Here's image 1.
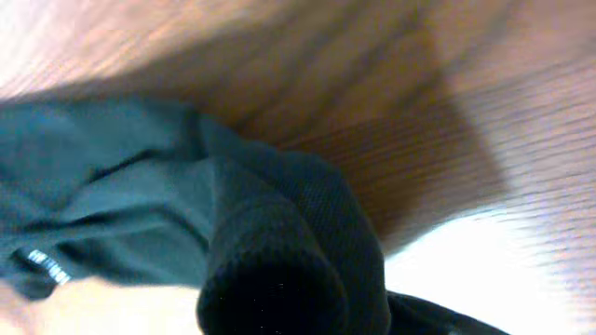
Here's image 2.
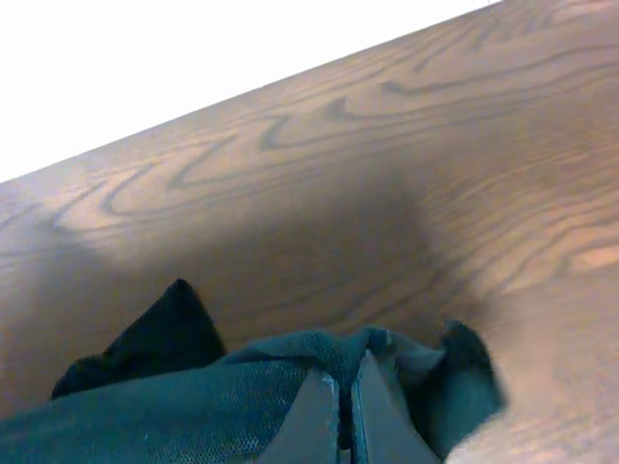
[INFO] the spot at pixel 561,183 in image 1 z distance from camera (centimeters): 12.1
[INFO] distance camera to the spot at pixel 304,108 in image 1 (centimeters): 15.2
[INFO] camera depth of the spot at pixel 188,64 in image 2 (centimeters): 52.4
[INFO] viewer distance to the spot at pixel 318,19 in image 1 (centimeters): 13.3
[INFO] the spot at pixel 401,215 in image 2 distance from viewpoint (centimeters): 45.8
